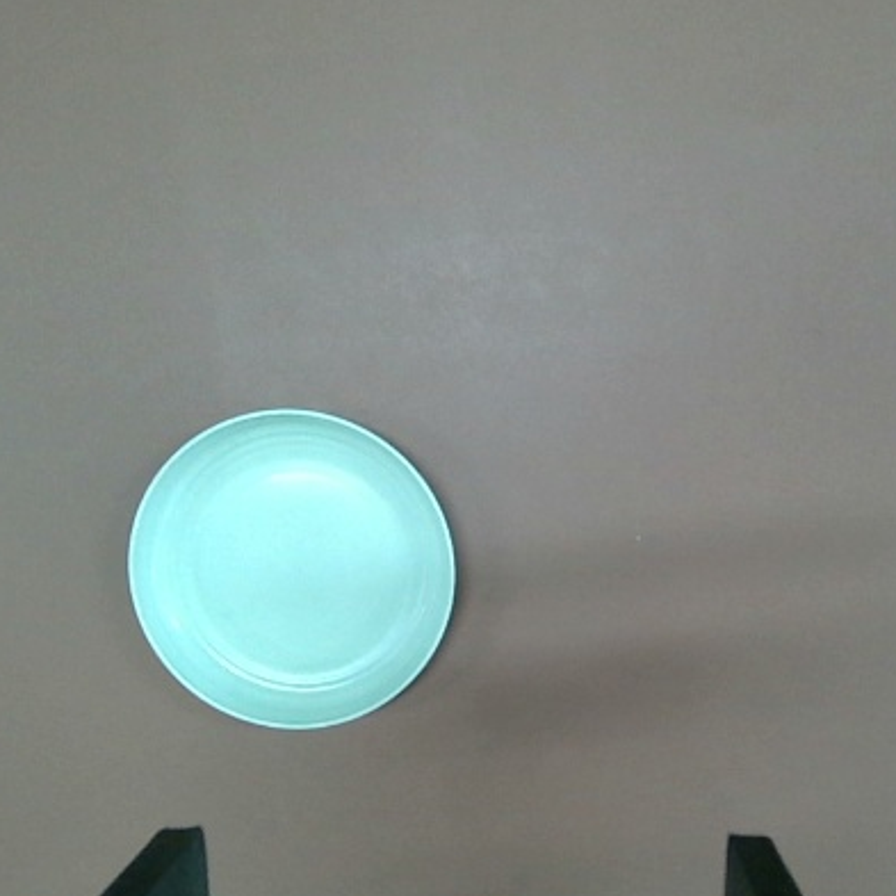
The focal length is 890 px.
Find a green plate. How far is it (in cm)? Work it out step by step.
Location: (292, 566)
Edge pixels: (128, 569), (457, 569)
Size in pixels = 457 - 128 = 329 px
Real size ~ 20.1 cm
Distance from the camera = focal length * real size / size in pixels = 890 * 20.1 / 329 = 54.4 cm
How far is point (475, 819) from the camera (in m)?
0.587
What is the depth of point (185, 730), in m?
0.578
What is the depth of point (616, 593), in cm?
56.7
